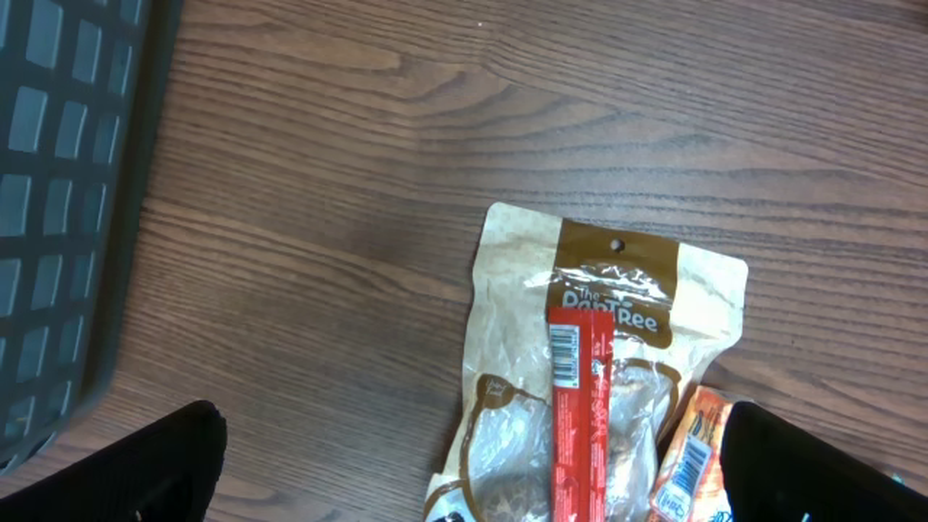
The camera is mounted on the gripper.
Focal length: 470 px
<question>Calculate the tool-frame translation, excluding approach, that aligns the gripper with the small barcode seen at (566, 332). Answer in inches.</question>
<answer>2.1 inches to the right and 2.8 inches down.</answer>
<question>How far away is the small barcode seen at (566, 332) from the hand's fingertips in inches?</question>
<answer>About 6.4 inches.</answer>
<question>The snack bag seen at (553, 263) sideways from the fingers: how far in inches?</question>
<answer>2.0 inches to the right.</answer>
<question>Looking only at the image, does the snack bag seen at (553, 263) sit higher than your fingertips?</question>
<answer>Yes.</answer>
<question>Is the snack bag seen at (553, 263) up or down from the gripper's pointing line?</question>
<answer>Down.</answer>
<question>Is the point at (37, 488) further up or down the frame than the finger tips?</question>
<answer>Down.</answer>
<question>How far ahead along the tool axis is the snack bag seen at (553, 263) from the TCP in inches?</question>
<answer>About 6.6 inches.</answer>
